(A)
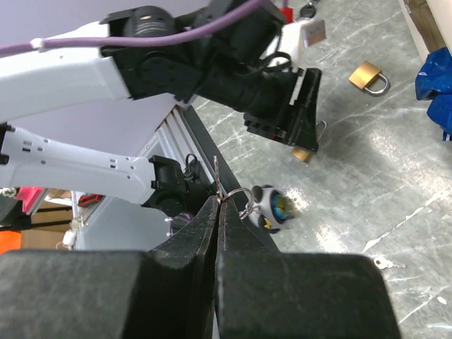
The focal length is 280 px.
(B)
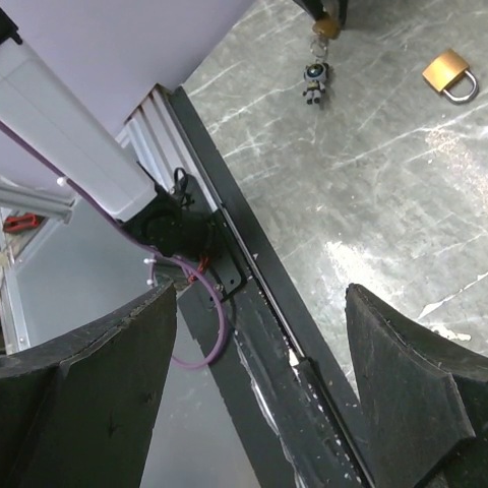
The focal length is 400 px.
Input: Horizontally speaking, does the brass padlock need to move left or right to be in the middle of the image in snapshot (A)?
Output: left
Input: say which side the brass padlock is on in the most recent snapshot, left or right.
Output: right
